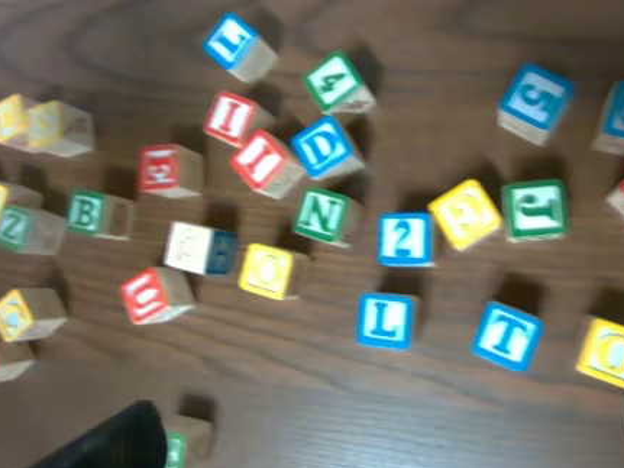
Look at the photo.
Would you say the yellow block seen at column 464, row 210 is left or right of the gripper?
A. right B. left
A
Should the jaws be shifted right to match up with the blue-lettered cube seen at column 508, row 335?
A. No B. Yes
B
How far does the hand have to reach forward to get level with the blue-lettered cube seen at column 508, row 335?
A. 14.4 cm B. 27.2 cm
A
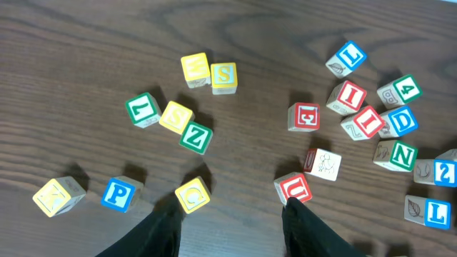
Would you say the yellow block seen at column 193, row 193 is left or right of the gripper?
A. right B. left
B
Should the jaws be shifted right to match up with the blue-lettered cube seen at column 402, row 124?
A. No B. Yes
B
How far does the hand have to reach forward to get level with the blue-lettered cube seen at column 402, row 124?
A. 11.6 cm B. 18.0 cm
B
